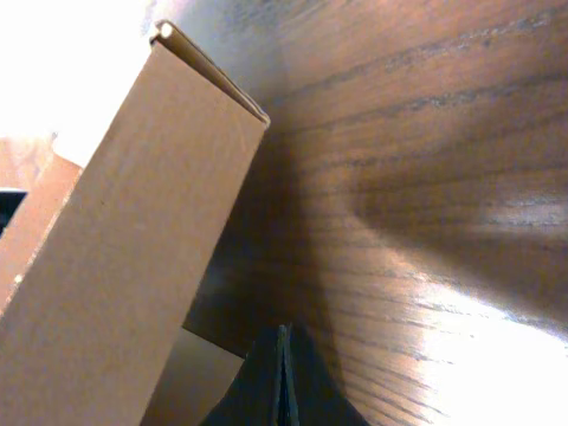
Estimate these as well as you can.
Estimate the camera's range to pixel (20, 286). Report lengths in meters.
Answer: Somewhere near 0.076m.
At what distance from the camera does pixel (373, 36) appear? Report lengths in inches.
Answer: Approximately 3.7in.
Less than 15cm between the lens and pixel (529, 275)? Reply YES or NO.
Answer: YES
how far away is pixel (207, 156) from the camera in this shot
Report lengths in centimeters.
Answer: Its depth is about 10.4cm.
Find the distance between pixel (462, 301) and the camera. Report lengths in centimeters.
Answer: 9.4cm or so.
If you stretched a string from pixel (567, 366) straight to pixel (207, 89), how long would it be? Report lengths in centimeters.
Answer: It comes to 10.6cm.
